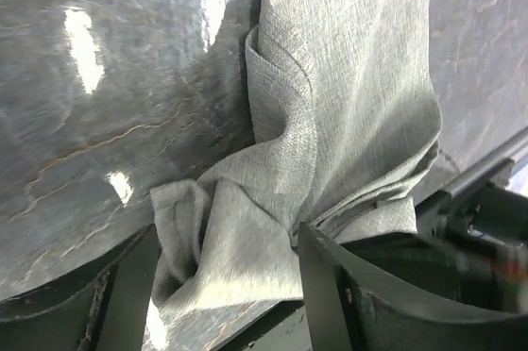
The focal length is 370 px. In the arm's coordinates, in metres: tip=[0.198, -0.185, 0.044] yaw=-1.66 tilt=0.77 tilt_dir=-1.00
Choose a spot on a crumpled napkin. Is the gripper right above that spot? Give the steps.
Crumpled napkin: at (349, 110)
Going straight down, the gripper lands at: (183, 202)
Error right in the image: about 0.119 m
Error up in the image: about 0.026 m
Image right, in the arm's axes = (cos(yaw), sin(yaw)) = (cos(-1.66), sin(-1.66)) = (-0.089, -0.996)
Image up, in the arm's axes = (-sin(yaw), cos(yaw)) = (0.996, -0.089)
Move = error right * image right + error up * image up = 0.119 * (-0.089, -0.996) + 0.026 * (0.996, -0.089) = (0.015, -0.121) m
Target = tip + move = (0.198, -0.185) + (0.015, -0.121) = (0.213, -0.306) m
Length of the move = sqrt(0.015^2 + (-0.121)^2) = 0.122 m
Lined up (within 0.02 m)? 0.122 >= 0.02, so no
